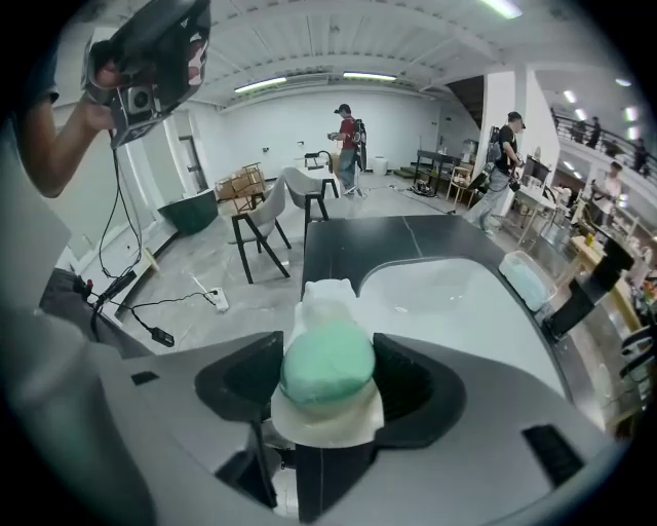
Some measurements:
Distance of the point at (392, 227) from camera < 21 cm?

no

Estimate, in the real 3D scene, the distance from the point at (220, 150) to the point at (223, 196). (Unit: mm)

about 1843 mm

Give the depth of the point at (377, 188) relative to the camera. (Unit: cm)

about 317.8 cm

